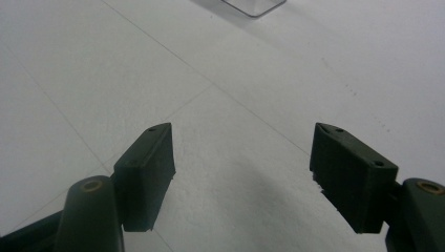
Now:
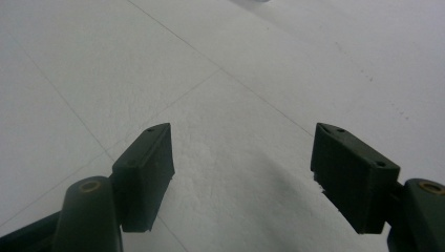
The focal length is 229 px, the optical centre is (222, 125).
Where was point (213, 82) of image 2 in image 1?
[206, 97]
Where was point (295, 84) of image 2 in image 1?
[284, 98]
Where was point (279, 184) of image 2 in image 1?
[268, 195]
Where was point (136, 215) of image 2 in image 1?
on the gripper
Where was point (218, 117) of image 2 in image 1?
[211, 130]
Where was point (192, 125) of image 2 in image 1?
[186, 139]
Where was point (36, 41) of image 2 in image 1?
[36, 58]
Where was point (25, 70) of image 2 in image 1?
[25, 86]
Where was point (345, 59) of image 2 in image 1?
[331, 74]
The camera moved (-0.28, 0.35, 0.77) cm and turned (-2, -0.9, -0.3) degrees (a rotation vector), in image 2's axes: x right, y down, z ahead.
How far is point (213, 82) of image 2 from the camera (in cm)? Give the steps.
Match in image 1: (206, 97)
Lens distortion: small
Without the rotation = (206, 97) rotated by (2, 0.9, 0.3) degrees = (210, 89)
Disparity in y = 89 − 82 = 7 px, too small to triangulate
Depth ≈ 16.0 cm
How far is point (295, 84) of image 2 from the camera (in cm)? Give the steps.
Match in image 1: (284, 98)
Lens distortion: small
Without the rotation = (284, 98) rotated by (2, 0.9, 0.3) degrees = (288, 90)
Disparity in x = 288 − 295 = -7 px, too small to triangulate
Depth ≈ 16.1 cm
